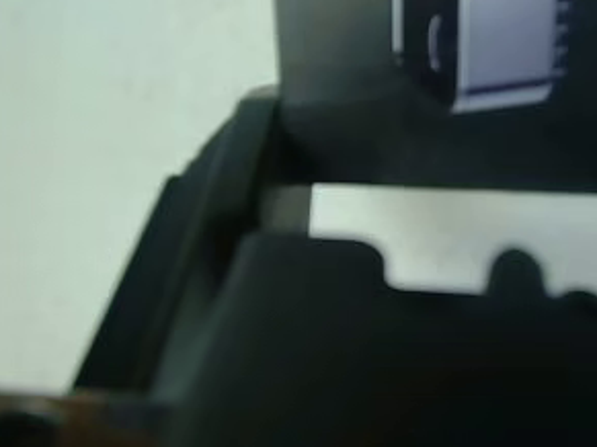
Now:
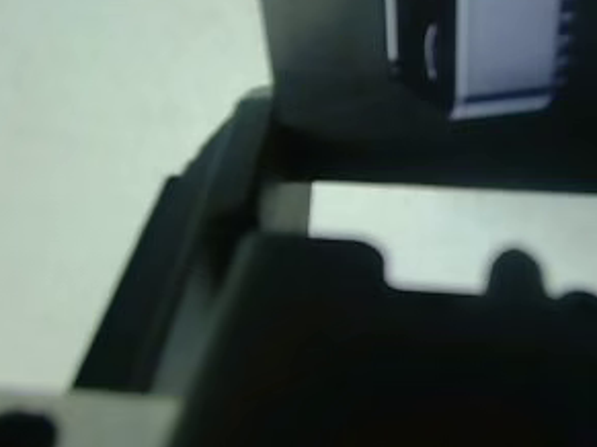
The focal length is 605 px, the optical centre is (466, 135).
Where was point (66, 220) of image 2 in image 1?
out of view
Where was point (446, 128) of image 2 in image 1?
[447, 122]
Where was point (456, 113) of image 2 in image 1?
[457, 106]
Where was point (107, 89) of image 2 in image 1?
[102, 55]
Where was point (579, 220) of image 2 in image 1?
hidden
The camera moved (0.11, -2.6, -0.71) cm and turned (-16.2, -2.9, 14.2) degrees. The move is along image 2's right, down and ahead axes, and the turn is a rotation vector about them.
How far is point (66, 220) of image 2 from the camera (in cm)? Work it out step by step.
Same point in image 1: out of view, so can't triangulate
Estimated depth ≈ 16.4 cm
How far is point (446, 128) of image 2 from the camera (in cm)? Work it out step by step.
Same point in image 1: (447, 122)
Lens distortion: small
With the camera's turn undone = (447, 122) rotated by (16.2, 2.9, -14.2) degrees = (453, -52)
Shift in y = -52 - 128 = -180 px
Pixels from centre = -52 - 135 = -187 px
Depth = (focal length * move down - pixels from centre * move ahead) / shift = (605 * (-2.6) - (-187) * (-0.71)) / (-180) = (-1573 - 132.77) / (-180) = -1705.77 / (-180) = 9.5 cm
